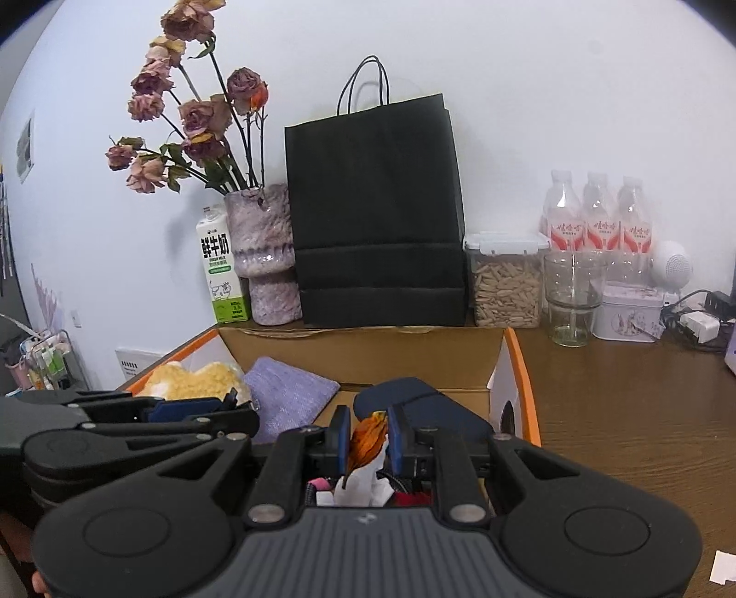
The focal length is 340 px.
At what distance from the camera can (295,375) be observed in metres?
0.352

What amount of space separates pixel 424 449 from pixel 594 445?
226 mm

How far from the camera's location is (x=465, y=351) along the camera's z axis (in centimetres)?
31.6

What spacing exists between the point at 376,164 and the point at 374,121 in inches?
2.58

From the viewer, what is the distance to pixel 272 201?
510 mm

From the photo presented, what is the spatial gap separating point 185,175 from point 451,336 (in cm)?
51.5

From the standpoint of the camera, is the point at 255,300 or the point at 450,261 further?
the point at 255,300

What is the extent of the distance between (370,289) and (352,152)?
0.203 meters

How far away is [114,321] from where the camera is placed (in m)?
1.009

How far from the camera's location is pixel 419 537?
50 mm

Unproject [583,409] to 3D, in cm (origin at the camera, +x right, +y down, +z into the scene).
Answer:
(20.4, 7.3, 27.4)

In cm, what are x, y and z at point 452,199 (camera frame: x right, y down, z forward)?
(10.8, -17.0, 40.7)

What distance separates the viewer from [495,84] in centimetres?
40.9

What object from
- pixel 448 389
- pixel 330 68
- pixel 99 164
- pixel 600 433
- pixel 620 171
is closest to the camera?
pixel 600 433

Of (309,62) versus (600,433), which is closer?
(600,433)

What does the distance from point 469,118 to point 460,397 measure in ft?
1.406

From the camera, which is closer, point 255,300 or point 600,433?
point 600,433

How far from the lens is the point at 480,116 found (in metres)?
0.443

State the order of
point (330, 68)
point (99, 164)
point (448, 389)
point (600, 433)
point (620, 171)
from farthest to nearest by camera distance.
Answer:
point (99, 164) → point (330, 68) → point (620, 171) → point (448, 389) → point (600, 433)

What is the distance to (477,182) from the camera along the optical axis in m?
0.492

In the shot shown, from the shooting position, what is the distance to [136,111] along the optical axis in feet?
1.314

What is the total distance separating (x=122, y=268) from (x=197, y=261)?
400 mm

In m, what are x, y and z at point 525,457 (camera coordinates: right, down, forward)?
(0.041, 0.033, 0.079)
